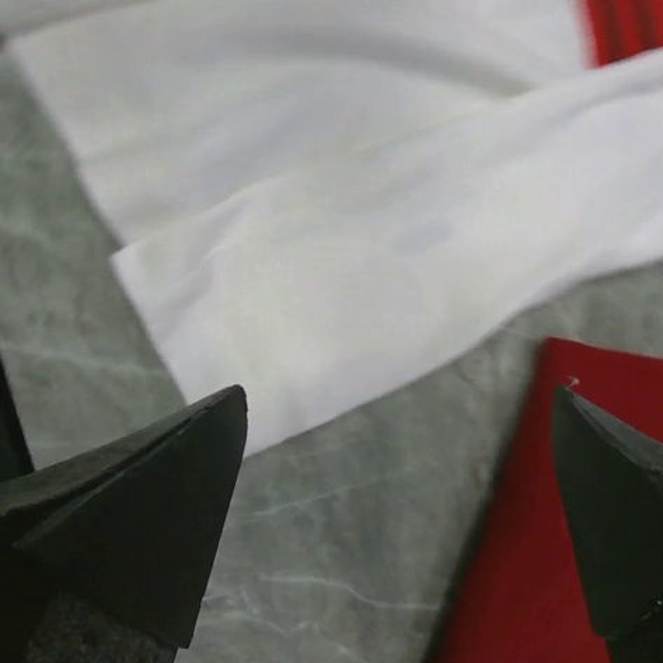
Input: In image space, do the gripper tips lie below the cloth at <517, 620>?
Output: No.
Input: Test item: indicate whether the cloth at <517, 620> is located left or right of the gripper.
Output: Right, as far as I can tell.
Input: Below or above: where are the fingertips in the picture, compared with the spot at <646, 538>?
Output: In the picture, the fingertips are above the spot at <646, 538>.
